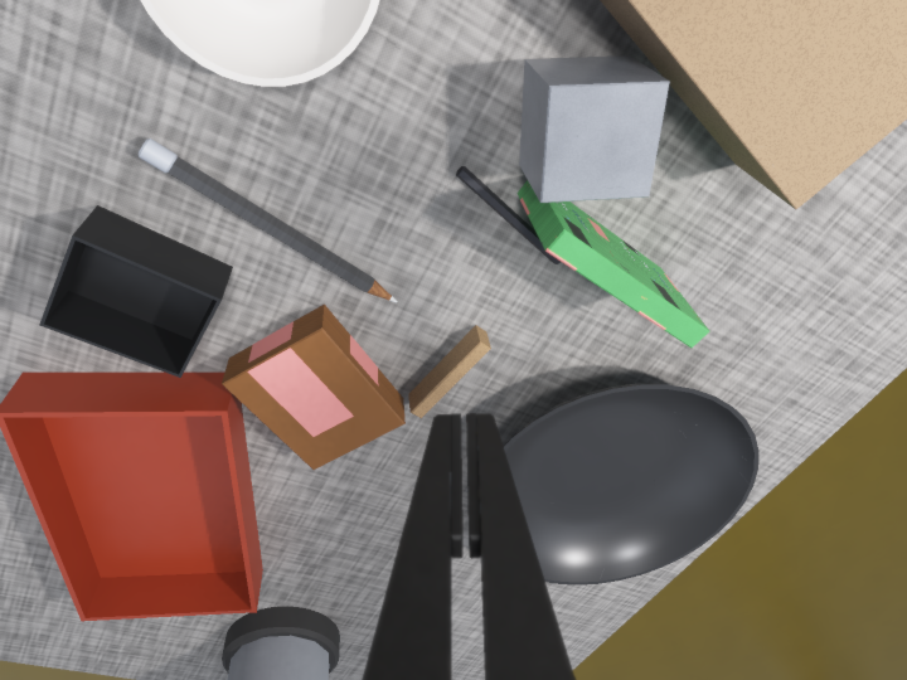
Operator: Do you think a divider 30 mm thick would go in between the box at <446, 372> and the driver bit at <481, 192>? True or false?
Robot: True.
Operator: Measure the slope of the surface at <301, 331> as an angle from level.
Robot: 89°.
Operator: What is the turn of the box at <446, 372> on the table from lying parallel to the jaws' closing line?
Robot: 49°.
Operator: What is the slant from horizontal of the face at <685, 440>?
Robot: 24°.
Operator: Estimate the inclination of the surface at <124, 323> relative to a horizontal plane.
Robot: 90°.
